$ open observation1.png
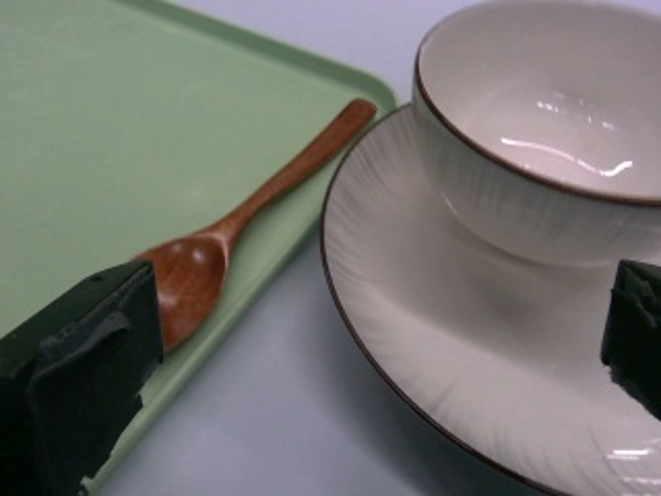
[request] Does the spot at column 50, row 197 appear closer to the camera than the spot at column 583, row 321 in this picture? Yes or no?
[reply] No
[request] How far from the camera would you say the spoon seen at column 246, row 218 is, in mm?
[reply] Roughly 197 mm
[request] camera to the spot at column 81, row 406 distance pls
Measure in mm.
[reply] Roughly 65 mm
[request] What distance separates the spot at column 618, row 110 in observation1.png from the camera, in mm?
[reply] Roughly 180 mm
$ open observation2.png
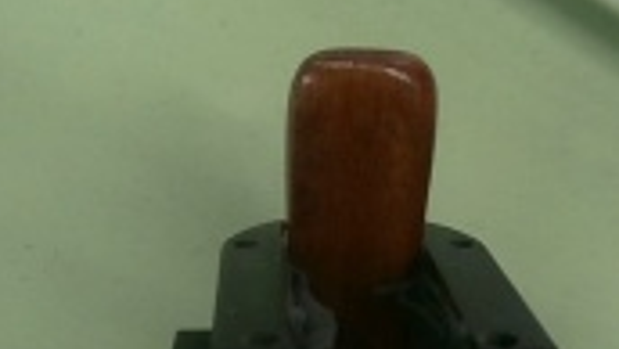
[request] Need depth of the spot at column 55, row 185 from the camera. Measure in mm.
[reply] Roughly 167 mm
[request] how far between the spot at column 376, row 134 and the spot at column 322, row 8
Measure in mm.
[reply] Roughly 78 mm
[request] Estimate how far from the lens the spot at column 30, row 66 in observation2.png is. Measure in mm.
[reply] Roughly 168 mm
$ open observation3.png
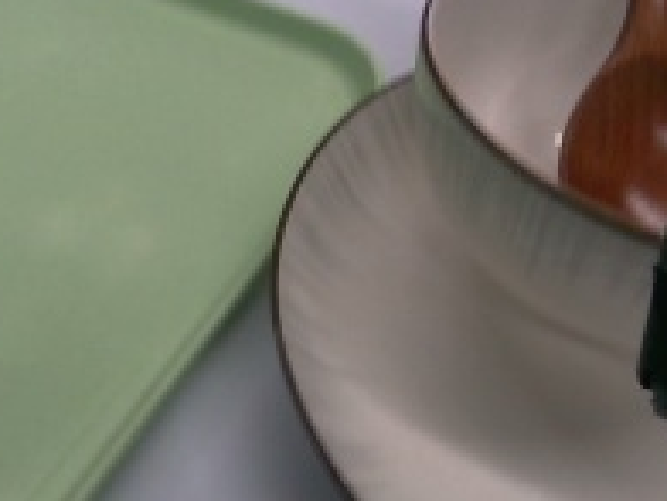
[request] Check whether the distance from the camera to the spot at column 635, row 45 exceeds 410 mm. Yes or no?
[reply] No
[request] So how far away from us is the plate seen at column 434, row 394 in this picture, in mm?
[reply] Roughly 180 mm
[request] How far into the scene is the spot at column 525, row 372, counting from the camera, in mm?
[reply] Roughly 189 mm
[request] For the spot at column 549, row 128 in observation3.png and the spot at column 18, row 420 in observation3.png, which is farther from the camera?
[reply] The spot at column 549, row 128 in observation3.png
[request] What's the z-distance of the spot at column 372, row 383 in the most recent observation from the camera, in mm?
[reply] Roughly 174 mm
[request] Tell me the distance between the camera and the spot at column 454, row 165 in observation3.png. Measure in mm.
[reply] Roughly 152 mm
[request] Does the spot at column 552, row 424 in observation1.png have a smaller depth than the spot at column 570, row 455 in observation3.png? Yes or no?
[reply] Yes
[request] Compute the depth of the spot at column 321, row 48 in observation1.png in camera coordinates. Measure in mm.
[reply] Roughly 291 mm
